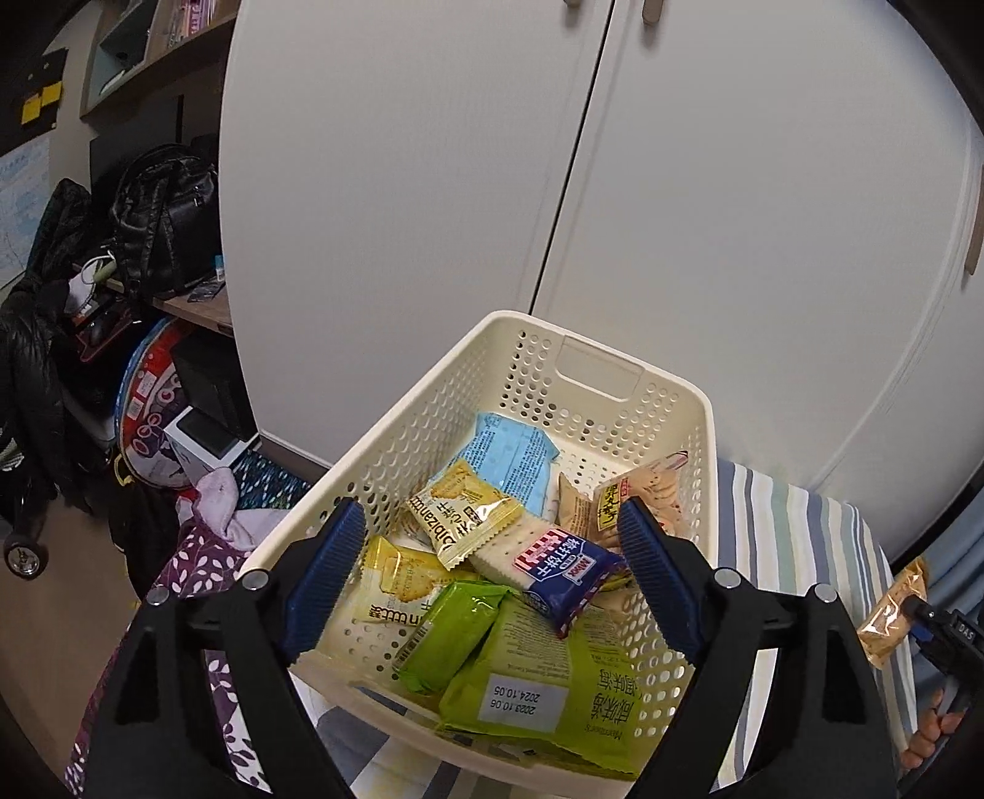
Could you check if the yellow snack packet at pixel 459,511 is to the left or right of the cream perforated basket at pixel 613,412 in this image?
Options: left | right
left
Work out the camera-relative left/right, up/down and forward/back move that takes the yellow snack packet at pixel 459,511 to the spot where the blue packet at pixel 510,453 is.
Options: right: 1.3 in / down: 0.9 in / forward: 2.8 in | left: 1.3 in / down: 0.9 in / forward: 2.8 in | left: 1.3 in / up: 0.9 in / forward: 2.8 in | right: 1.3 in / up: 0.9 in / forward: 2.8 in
right: 1.3 in / up: 0.9 in / forward: 2.8 in
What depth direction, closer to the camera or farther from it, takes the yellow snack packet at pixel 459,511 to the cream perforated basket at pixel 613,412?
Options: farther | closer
farther
